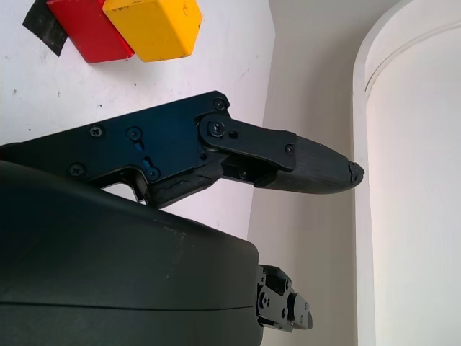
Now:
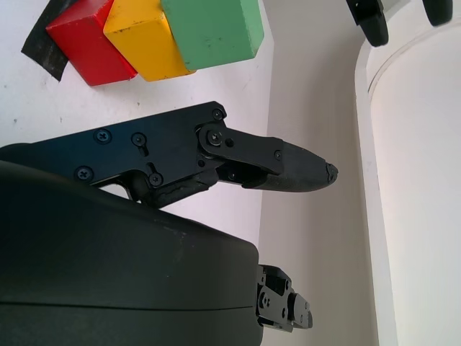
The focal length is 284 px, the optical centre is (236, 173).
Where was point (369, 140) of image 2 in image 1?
[362, 135]
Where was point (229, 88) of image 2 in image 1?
[227, 76]
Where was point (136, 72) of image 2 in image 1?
[133, 52]
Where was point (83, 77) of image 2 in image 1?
[81, 54]
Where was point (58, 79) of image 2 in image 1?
[58, 54]
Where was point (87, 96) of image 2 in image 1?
[85, 73]
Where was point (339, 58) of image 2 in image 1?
[339, 53]
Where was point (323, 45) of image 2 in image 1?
[325, 39]
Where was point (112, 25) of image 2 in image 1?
[112, 3]
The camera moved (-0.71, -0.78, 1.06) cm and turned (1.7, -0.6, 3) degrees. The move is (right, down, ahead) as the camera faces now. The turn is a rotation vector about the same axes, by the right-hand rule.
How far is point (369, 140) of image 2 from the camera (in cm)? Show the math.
In image 1: (362, 135)
Lens distortion: small
With the camera's turn undone = (362, 135) rotated by (-1.7, 0.6, -3) degrees = (363, 137)
Parallax in x = 363 - 369 = -6 px, too small to triangulate
Estimated depth ≈ 54.5 cm
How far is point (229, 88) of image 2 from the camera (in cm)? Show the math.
In image 1: (227, 76)
Lens distortion: small
With the camera's turn undone = (227, 76) rotated by (-1.7, 0.6, -3) degrees = (225, 86)
Parallax in x = 225 - 229 = -4 px, too small to triangulate
Estimated depth ≈ 52.3 cm
